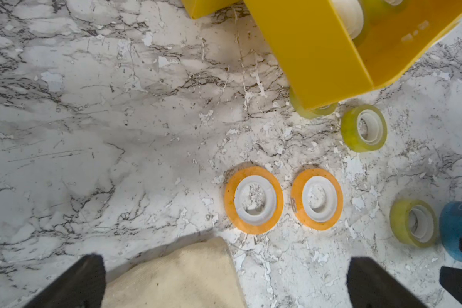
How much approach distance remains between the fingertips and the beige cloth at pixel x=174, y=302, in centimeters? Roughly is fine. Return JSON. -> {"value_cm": 5}
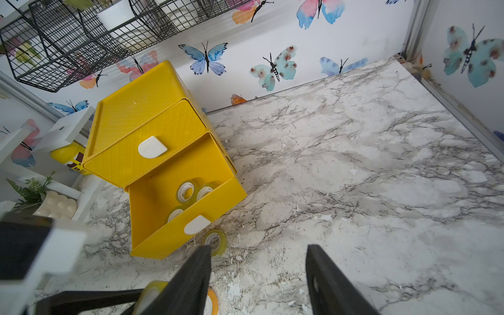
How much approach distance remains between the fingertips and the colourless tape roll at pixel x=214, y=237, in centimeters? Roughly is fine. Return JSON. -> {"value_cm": 20}
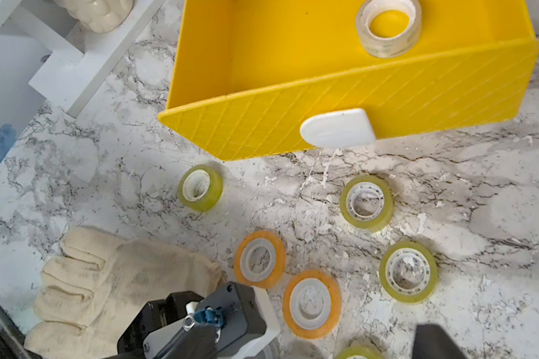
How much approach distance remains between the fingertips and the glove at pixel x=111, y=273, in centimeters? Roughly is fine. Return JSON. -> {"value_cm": 25}
